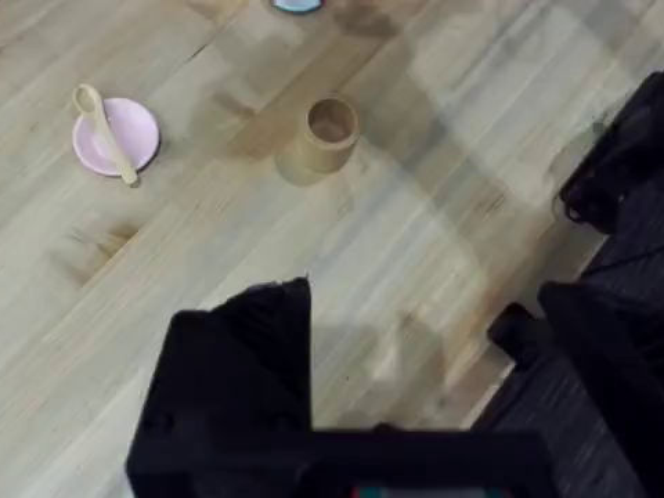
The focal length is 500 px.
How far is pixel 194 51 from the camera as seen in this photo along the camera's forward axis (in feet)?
1.698

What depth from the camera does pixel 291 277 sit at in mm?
481

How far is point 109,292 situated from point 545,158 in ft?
1.524

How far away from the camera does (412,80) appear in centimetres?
54.8

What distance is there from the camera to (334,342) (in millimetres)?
476

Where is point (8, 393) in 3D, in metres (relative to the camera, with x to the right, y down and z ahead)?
(-0.280, 0.125, 0.424)

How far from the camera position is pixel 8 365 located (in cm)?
42.8

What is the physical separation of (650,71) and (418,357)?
0.432 m

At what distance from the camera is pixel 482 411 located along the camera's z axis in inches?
19.10

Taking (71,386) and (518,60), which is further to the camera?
(518,60)

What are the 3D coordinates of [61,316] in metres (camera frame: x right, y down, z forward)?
(-0.244, 0.060, 0.444)

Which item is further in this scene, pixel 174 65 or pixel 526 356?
pixel 174 65

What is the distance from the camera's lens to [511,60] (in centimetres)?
57.2

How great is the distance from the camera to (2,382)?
42.5 centimetres

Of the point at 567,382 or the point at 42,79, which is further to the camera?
the point at 567,382

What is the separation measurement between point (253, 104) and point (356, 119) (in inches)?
4.58

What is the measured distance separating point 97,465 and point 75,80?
0.364 m

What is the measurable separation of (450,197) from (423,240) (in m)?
0.055

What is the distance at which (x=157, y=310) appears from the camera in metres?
0.457

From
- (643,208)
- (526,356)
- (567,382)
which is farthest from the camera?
(643,208)

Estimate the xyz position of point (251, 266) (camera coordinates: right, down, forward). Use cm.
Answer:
(-7.8, 1.7, 47.9)

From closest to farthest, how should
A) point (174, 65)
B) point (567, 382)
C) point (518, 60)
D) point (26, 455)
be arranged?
point (26, 455)
point (174, 65)
point (518, 60)
point (567, 382)

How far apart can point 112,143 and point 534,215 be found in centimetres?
43.0
